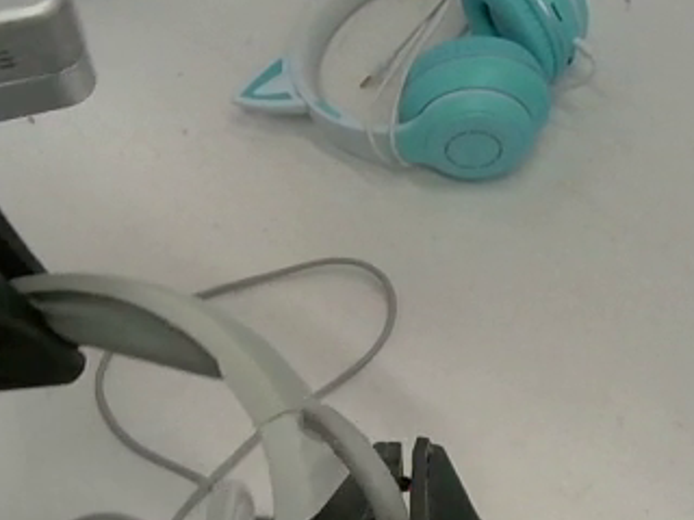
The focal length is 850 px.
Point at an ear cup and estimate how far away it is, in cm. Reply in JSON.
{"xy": [473, 102], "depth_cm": 46.6}
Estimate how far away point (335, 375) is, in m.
0.488
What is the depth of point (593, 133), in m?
0.542
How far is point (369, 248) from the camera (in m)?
0.518
